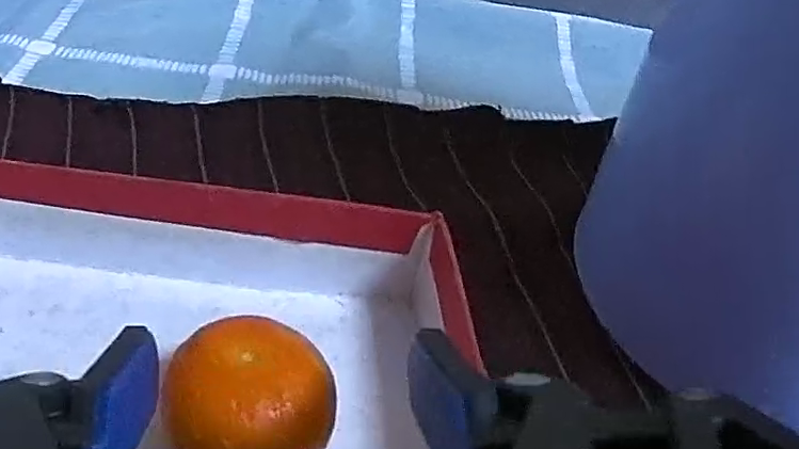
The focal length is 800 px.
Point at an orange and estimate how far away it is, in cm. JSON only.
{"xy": [246, 389], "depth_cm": 17.4}
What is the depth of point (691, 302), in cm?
21.7
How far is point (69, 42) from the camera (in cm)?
38.3
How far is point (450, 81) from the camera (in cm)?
38.4
